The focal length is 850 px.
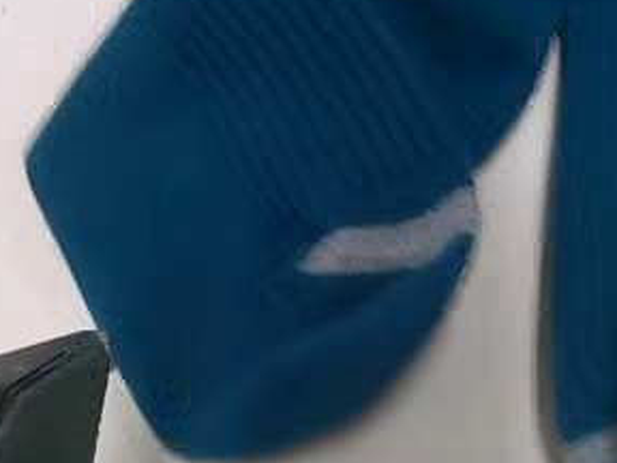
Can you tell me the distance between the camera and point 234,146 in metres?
0.144

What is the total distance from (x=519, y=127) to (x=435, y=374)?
51 millimetres

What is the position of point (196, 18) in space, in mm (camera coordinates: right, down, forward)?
(-19, -35, 143)

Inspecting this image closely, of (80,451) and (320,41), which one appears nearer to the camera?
(80,451)

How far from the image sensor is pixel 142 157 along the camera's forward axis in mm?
148

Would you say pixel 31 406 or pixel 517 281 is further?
pixel 517 281

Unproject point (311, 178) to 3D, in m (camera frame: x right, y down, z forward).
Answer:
(0.001, -0.008, 0.140)

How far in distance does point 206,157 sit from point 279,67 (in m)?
0.020

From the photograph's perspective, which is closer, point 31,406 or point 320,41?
point 31,406

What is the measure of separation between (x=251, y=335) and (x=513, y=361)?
43 mm

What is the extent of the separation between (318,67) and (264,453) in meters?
0.063

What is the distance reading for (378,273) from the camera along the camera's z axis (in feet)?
0.454

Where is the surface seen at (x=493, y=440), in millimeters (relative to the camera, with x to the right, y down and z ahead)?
(29, 33, 132)

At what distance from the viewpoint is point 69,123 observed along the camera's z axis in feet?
0.506

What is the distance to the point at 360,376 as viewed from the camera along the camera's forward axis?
0.446 feet

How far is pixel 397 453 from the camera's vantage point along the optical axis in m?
0.133

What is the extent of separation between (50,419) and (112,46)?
87 mm

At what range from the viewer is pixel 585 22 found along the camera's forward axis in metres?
0.162

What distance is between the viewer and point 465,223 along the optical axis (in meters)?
0.140

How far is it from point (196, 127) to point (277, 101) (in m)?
0.015

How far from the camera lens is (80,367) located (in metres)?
0.090
